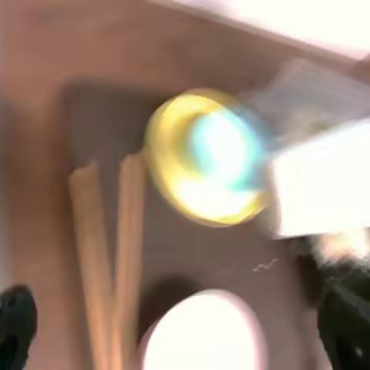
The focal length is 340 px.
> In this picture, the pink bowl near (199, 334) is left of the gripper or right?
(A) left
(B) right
B
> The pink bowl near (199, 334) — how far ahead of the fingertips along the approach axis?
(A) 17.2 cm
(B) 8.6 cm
A
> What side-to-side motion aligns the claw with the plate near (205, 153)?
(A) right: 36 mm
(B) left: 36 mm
A
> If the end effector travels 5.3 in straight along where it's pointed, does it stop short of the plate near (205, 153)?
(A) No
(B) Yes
B
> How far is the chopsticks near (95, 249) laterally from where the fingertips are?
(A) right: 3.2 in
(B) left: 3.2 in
B
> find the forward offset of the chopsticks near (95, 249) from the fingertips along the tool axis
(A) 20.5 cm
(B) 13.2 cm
A
